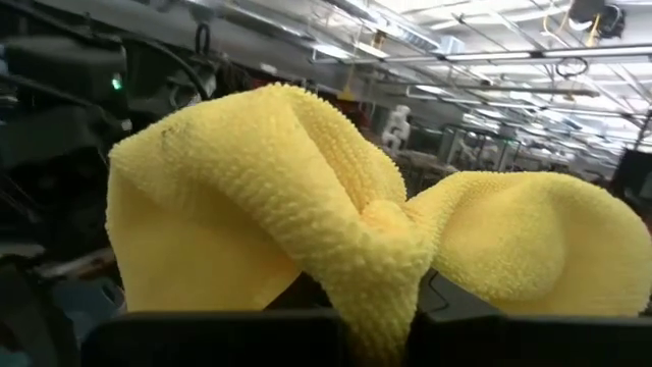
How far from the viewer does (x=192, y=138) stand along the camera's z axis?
76 millimetres

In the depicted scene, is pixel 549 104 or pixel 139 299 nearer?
pixel 139 299

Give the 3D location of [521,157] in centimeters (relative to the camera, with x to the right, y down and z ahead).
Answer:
(263.6, -38.3, 448.5)

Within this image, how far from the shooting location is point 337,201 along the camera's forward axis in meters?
0.070

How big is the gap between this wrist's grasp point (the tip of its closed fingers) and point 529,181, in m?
0.061

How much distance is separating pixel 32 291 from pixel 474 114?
5.159 meters

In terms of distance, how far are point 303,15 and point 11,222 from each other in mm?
4660

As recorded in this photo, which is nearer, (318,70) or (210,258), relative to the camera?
(210,258)

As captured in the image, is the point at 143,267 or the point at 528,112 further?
the point at 528,112

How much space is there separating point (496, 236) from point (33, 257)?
24.0 centimetres

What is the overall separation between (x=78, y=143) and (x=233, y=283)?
15.7cm

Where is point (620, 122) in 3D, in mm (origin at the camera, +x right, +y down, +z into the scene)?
(3791, -812, 4229)

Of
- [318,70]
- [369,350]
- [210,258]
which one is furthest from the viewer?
[318,70]

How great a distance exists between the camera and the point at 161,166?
81 mm

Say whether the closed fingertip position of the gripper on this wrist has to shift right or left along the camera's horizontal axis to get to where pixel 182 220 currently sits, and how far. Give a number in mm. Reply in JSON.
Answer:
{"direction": "left", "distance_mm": 49}

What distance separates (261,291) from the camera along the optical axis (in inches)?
3.49

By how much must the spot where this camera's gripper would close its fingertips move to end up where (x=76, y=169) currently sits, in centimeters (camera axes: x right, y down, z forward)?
(-15.6, -2.8, 7.9)

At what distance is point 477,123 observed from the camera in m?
4.695

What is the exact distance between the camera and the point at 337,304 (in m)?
0.061

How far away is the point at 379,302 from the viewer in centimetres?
6.2

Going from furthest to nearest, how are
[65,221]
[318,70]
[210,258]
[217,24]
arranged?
[318,70] → [217,24] → [65,221] → [210,258]

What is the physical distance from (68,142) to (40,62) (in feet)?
0.159

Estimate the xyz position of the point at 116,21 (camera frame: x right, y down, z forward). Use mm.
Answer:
(-2347, -1810, 3608)

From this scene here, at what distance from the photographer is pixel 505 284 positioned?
0.097m

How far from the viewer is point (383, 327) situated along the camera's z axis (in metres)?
0.062

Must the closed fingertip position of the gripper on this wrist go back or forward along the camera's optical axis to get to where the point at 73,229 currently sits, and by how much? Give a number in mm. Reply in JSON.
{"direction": "forward", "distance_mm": 87}

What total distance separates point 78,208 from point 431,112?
197.40 inches
